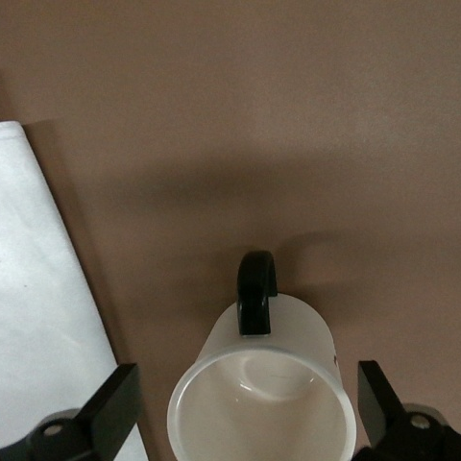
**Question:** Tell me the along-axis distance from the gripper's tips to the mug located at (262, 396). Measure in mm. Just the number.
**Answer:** 101

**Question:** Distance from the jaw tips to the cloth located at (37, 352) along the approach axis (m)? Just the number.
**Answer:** 0.112

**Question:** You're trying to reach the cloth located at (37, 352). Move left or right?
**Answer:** left

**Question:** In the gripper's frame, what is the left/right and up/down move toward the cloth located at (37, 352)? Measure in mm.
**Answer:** left 167 and down 45

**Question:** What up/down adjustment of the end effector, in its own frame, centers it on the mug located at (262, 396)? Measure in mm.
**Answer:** down 73

